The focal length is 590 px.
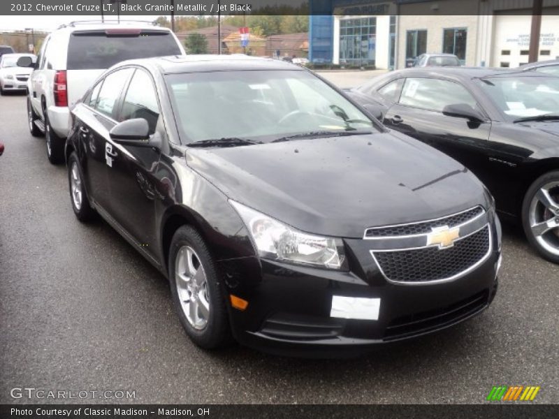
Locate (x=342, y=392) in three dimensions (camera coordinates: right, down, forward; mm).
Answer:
(326, 952, 3084)

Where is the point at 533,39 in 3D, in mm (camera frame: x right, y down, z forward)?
(9279, -6216, 21625)

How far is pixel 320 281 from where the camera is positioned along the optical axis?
2848 millimetres

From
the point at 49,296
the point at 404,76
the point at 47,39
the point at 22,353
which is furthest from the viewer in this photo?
the point at 47,39

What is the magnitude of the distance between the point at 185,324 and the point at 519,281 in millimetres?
2549

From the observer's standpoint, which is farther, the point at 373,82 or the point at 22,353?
the point at 373,82

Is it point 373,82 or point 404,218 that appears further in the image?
point 373,82

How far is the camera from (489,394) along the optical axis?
304cm

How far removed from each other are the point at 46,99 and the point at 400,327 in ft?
24.1

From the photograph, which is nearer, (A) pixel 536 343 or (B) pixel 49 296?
(A) pixel 536 343

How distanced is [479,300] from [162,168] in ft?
6.78

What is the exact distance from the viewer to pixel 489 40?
111 ft

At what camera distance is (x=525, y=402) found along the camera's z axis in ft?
9.78

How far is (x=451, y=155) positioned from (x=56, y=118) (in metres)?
5.40

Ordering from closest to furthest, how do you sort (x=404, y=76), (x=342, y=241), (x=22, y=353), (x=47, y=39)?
(x=342, y=241) < (x=22, y=353) < (x=404, y=76) < (x=47, y=39)

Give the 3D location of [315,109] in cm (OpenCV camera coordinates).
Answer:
(27, -76, 446)

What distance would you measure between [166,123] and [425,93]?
364 cm

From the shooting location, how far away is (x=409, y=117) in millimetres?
6508

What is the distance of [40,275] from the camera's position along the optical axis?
4.64 meters

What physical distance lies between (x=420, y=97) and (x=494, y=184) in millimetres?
1681

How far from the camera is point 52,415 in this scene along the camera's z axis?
9.54 ft

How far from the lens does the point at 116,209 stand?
15.3 ft

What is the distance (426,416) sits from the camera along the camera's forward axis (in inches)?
113
